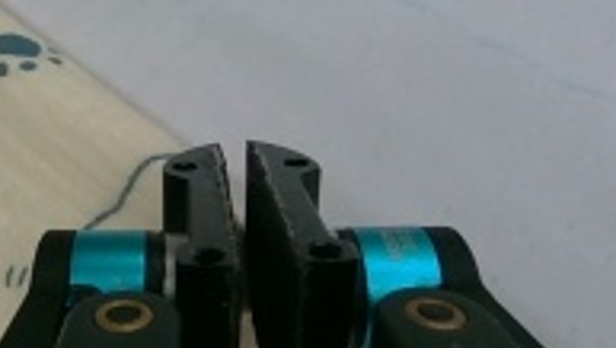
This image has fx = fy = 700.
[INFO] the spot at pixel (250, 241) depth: 10.2 cm
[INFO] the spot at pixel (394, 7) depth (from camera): 16.4 cm
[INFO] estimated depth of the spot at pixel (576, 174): 14.1 cm
